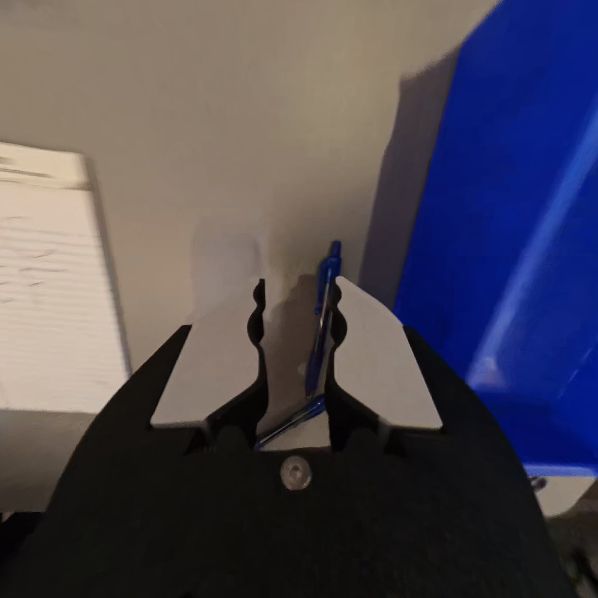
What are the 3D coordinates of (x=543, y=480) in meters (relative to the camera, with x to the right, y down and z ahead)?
(0.291, 0.217, 0.299)

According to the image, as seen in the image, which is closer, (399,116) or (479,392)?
(399,116)

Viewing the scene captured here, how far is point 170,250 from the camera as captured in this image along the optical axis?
6.78 inches

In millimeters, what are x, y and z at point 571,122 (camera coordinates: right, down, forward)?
(72, -47, 67)

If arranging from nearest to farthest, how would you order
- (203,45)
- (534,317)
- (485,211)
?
1. (485,211)
2. (203,45)
3. (534,317)

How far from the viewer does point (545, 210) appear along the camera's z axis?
0.072 m

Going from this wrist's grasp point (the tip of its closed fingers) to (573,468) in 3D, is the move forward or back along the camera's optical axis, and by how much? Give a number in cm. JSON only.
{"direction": "forward", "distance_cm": 6.6}

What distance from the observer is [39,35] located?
0.124 metres

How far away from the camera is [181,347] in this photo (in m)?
0.083

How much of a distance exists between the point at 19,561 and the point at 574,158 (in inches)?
24.42

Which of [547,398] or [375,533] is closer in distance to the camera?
[375,533]

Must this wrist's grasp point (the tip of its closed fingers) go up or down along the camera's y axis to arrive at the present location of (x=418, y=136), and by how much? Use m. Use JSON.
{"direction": "up", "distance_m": 0.088}

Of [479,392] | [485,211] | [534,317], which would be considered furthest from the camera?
[479,392]

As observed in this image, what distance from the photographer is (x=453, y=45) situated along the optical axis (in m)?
0.134

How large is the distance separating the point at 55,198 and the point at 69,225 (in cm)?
1.7

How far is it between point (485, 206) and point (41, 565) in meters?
0.152

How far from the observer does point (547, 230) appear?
2.90 inches

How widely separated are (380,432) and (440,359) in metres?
0.033

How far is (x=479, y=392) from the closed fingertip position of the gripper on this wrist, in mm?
219

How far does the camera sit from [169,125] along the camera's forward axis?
0.468ft

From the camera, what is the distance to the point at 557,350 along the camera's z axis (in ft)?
0.729

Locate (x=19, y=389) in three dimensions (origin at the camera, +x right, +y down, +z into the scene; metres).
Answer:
(-0.234, 0.076, 0.210)

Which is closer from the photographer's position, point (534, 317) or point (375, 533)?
point (375, 533)

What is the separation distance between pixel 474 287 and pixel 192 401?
0.109 m

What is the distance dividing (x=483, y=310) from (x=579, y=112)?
6.0 cm

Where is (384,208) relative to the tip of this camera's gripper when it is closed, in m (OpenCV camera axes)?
(0.058, -0.051, 0.024)

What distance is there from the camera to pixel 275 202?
163 mm
